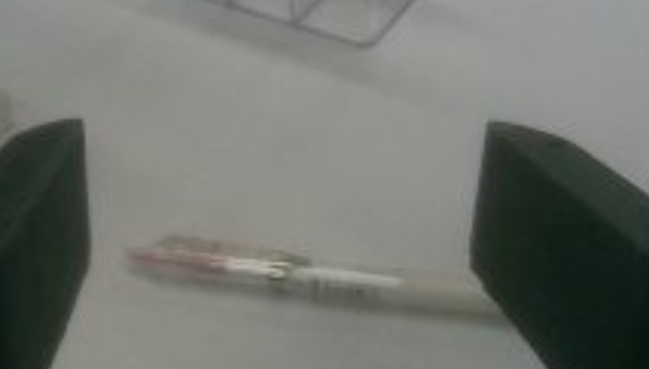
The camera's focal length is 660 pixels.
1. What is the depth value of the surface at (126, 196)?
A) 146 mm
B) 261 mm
B
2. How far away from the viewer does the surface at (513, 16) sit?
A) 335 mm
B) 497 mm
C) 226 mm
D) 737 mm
A
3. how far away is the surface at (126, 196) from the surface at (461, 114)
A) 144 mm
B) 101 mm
A
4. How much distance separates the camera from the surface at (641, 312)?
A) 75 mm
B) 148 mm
A
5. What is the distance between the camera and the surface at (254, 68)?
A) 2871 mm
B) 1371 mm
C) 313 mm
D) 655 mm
C
